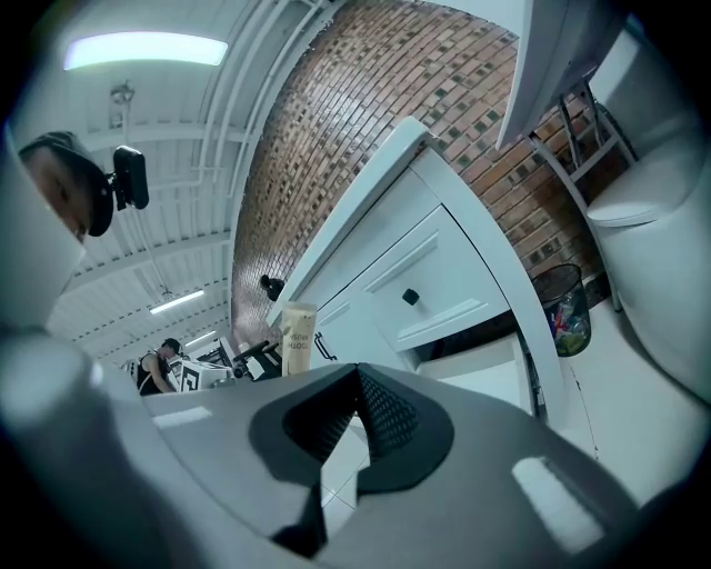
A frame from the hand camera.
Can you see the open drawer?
yes
